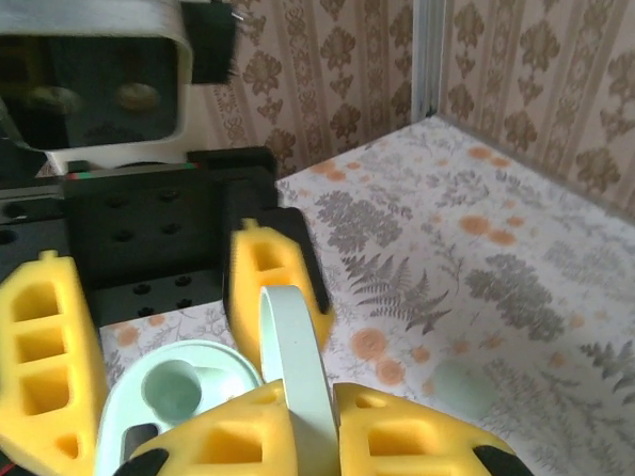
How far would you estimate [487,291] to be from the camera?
49.8 centimetres

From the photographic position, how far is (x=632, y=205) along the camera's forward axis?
0.57 m

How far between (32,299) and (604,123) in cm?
67.4

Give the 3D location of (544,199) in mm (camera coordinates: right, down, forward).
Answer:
(328, -56, 601)

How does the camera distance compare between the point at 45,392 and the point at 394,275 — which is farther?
the point at 394,275

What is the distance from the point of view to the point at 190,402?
0.11 meters

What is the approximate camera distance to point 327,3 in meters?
0.67

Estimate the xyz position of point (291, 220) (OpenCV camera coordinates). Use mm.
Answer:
(-9, -6, 144)

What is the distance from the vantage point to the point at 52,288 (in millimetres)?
112

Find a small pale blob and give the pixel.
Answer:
(461,390)

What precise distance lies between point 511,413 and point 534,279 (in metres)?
0.18

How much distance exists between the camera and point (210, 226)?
15.6cm

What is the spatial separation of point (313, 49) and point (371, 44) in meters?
0.12

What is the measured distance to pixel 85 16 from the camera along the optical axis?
0.08m

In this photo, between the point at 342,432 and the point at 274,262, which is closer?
the point at 342,432

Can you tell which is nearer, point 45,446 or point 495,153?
point 45,446

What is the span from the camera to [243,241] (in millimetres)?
135

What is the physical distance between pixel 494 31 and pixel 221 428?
75.6 cm
